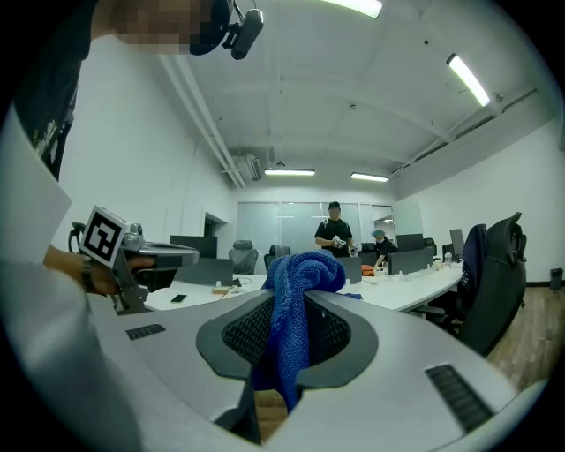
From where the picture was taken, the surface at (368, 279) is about 1.1 m away.
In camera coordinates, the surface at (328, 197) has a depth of 3.5 m.
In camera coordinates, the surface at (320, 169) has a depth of 3.6 m.
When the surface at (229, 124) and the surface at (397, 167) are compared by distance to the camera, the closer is the surface at (229, 124).
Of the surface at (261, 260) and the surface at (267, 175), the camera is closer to the surface at (261, 260).
